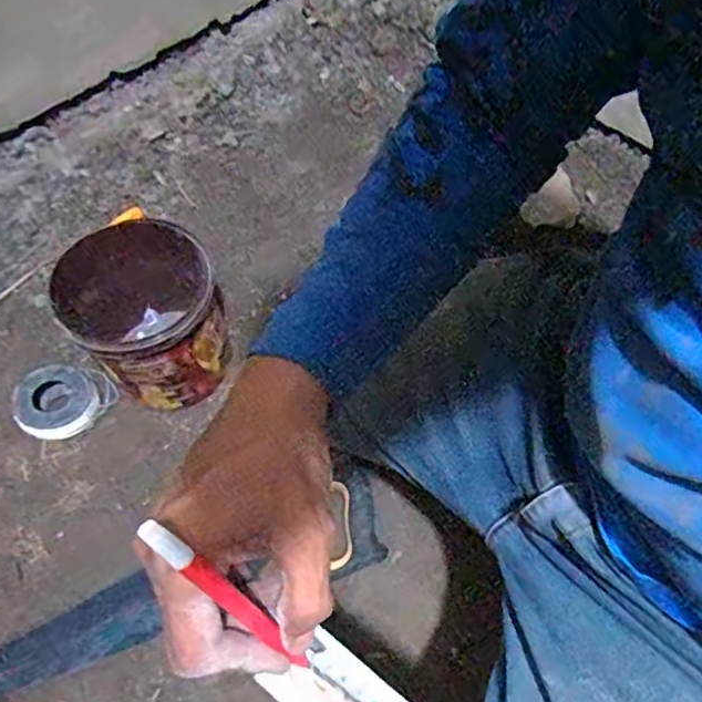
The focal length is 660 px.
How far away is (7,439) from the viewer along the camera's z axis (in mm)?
812

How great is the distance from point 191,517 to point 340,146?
81.1 cm

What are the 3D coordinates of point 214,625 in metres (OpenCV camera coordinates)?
(-0.056, 0.115, 0.275)

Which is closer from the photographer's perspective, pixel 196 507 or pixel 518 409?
pixel 196 507

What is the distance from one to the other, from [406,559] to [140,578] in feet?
0.923

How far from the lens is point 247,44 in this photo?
107.2cm

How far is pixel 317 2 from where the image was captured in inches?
43.39

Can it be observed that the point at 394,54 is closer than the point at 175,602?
No

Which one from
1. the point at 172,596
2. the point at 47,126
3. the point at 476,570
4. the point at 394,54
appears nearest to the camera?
the point at 172,596

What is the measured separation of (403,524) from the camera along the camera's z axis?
705 millimetres

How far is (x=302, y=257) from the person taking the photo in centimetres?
93.9

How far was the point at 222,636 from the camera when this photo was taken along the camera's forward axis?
27.7 cm

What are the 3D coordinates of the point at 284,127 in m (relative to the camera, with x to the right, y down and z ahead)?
(-0.094, -0.329, 1.046)

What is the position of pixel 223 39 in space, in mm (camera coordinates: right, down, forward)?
(-180, -452, 1049)

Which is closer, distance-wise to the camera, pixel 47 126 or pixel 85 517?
pixel 85 517

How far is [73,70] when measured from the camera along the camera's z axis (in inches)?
37.68

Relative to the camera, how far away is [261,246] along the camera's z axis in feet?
3.041

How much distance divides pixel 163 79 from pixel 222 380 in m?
0.485

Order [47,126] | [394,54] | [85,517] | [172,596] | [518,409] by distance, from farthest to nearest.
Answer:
1. [394,54]
2. [47,126]
3. [85,517]
4. [518,409]
5. [172,596]

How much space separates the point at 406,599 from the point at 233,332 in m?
0.389

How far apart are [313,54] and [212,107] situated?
183 mm

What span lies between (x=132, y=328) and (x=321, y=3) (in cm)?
61.9

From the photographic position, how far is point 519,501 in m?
0.423
